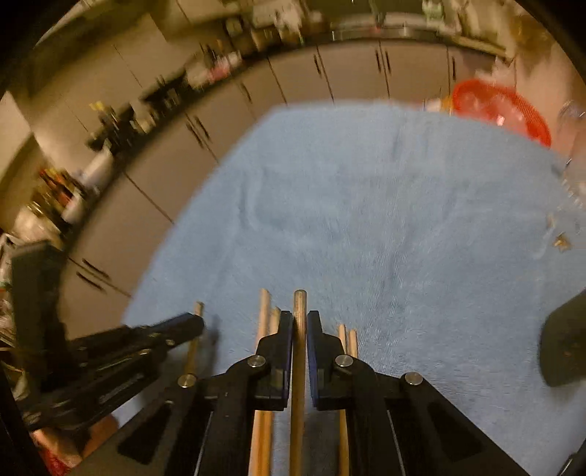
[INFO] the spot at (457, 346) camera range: 12.8 cm
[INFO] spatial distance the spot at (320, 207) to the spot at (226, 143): 104.7 cm
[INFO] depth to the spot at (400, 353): 14.2 cm
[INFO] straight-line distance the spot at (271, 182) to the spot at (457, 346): 27.4 cm
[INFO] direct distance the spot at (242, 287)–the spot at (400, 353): 15.3 cm
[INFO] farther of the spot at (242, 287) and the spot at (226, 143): the spot at (226, 143)
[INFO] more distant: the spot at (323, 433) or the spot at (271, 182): the spot at (271, 182)
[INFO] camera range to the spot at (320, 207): 23.5 cm
